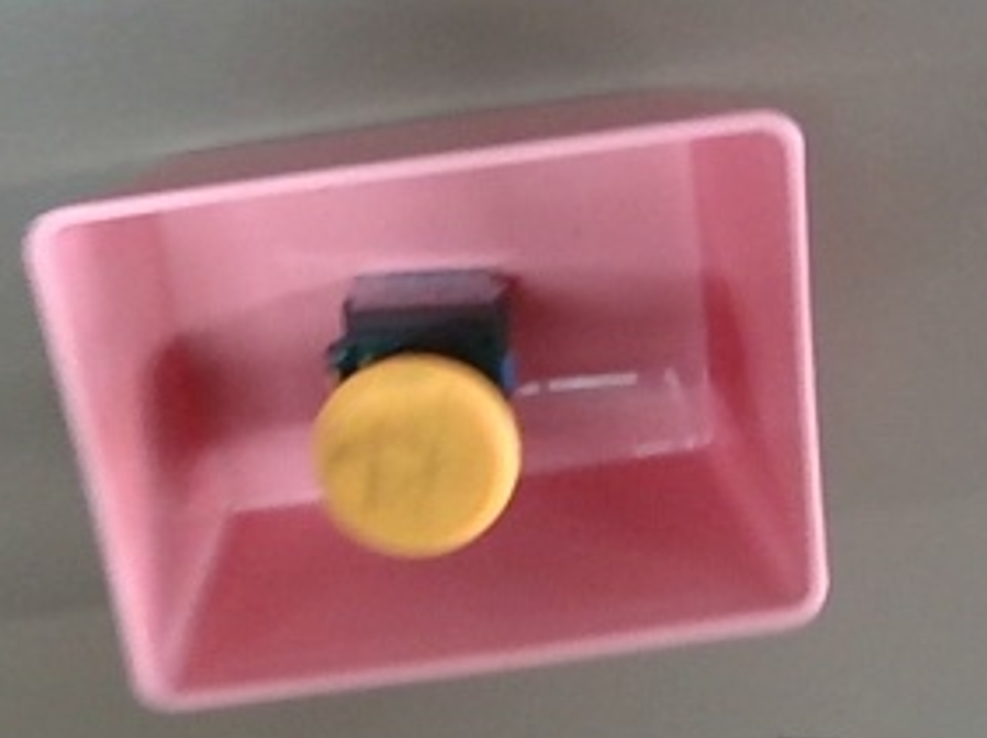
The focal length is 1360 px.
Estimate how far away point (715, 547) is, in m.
0.309
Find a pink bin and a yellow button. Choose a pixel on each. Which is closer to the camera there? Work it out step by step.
Pink bin: at (645, 222), depth ≈ 32.5 cm
Yellow button: at (418, 449), depth ≈ 25.2 cm
Compare the depths: 25.2 < 32.5
Closer: yellow button
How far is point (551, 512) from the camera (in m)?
0.330
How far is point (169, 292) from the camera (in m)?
0.324
